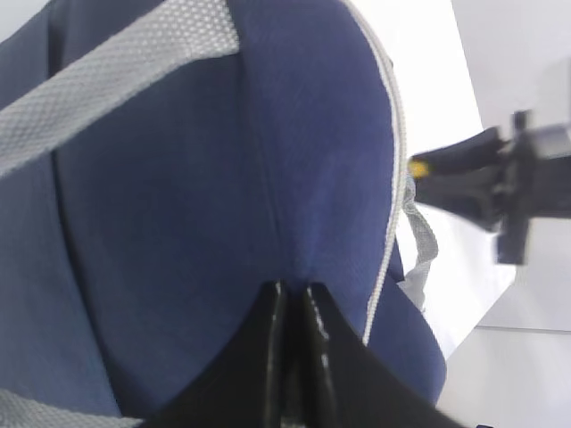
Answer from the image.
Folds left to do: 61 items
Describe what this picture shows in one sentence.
A navy blue fabric item with pale grey-white strips and trim lies on a white surface, with dark gripper fingers at the bottom edge and a blurry dark mechanical object at the right.
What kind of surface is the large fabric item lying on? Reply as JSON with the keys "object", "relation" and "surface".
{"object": "navy blue fabric item", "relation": "on", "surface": "white surface"}
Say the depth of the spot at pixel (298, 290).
10.7 centimetres
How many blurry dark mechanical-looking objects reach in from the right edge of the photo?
One
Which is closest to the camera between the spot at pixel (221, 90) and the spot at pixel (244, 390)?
The spot at pixel (244, 390)
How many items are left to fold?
61 items
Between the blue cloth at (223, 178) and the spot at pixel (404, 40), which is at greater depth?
The spot at pixel (404, 40)
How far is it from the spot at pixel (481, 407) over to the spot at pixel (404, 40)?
85.2 centimetres
